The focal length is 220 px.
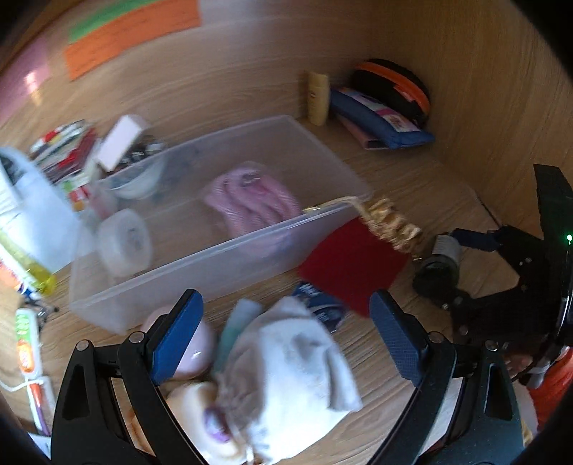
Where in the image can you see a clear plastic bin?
[222,229]

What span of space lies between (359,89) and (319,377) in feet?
1.351

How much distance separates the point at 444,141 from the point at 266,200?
313mm

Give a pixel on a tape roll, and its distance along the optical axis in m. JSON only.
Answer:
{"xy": [124, 241], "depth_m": 0.166}

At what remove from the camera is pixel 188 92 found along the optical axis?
26.1cm

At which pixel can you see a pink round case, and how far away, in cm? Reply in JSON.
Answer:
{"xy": [193, 354], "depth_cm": 13.3}

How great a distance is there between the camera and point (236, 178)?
24.5 centimetres

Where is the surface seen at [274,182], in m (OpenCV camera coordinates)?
(-0.013, -0.053, 0.236)

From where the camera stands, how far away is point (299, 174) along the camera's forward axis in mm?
262

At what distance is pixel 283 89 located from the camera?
32.9 centimetres

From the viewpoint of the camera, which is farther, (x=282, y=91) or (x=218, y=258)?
(x=282, y=91)

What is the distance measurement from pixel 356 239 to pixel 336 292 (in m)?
0.047

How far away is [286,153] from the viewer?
0.274m

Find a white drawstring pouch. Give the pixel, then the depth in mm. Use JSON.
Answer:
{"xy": [290, 376], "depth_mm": 114}

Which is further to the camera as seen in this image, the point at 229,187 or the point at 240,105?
the point at 240,105

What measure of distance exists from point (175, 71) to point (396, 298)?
39.8 centimetres

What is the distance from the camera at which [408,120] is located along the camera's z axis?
276 millimetres

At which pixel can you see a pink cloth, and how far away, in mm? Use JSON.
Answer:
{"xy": [251, 200], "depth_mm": 225}

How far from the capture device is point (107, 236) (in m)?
0.152

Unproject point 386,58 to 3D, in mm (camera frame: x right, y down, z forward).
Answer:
(189, -328, 287)

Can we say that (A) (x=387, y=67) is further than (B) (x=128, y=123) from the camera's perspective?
Yes

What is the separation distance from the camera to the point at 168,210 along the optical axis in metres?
0.257
